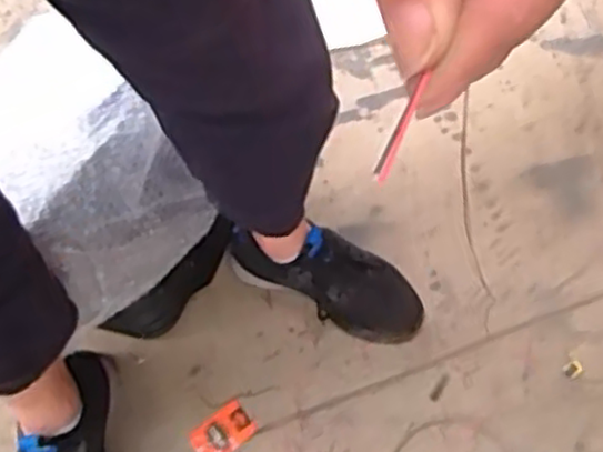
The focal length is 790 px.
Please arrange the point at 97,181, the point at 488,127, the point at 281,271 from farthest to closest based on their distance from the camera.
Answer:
the point at 488,127, the point at 281,271, the point at 97,181

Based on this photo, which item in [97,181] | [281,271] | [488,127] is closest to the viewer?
[97,181]

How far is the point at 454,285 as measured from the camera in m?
1.087

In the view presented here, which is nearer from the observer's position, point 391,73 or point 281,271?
point 281,271

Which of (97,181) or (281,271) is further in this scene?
(281,271)

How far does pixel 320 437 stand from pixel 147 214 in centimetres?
34.7

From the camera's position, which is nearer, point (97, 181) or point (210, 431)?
point (97, 181)

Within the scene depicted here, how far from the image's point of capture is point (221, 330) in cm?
113.0

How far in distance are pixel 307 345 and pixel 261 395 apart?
0.083 m

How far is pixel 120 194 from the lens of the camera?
939 mm

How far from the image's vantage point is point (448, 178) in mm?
1145

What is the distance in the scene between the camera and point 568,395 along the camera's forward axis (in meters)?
0.989

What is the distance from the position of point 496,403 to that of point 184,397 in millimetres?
403

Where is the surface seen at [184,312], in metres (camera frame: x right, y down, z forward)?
(-0.154, 0.114, 1.149)

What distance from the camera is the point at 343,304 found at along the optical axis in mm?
1024

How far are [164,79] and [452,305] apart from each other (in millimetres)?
563

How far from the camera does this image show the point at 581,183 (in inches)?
45.53

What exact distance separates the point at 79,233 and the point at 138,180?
87 millimetres

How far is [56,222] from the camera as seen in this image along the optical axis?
2.968 ft

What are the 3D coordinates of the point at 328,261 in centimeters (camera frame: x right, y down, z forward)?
(3.6, 4.3, 101.9)

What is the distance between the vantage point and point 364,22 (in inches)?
57.32

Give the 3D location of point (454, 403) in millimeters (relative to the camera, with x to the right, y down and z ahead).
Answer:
(198, 225, 1024)

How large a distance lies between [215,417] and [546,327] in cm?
44.3
